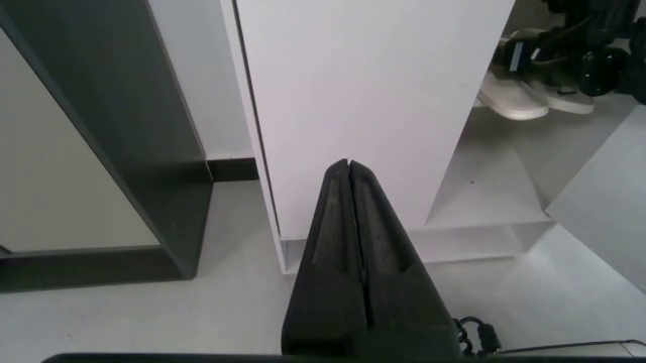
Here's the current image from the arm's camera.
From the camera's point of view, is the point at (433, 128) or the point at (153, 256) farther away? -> The point at (153, 256).
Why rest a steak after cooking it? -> Resting helps the meat keep its juices when it is cut.
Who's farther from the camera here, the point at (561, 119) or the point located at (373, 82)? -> The point at (561, 119).
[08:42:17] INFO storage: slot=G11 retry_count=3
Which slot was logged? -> Slot G11
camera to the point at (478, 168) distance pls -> 24.8 in.
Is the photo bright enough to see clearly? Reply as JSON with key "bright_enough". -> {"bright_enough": true}
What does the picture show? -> A black gripper points toward a white cabinet with pale footwear on an open shelf, beside a dark grey framed unit on a light floor.
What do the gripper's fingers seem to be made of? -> They seem to be made of black plastic or rubber.
